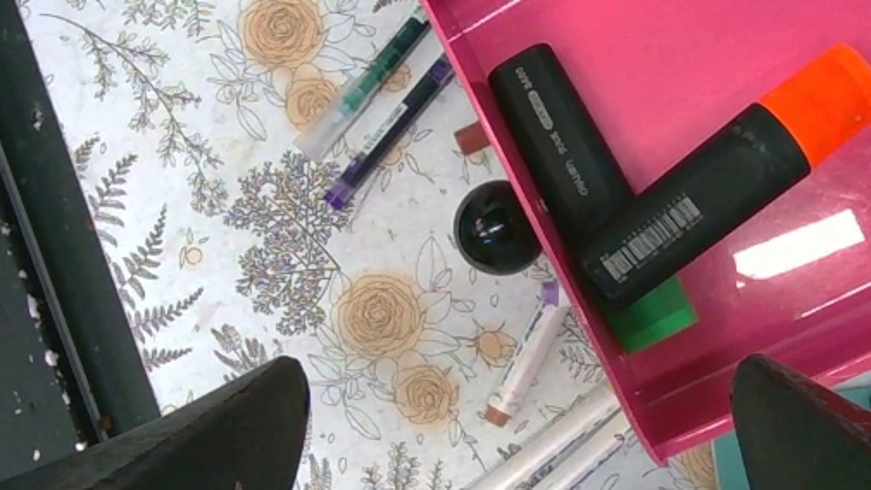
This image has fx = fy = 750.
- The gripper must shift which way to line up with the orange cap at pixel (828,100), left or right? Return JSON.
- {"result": "right"}
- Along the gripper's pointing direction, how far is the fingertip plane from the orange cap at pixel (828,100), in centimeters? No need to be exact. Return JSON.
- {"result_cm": 10}
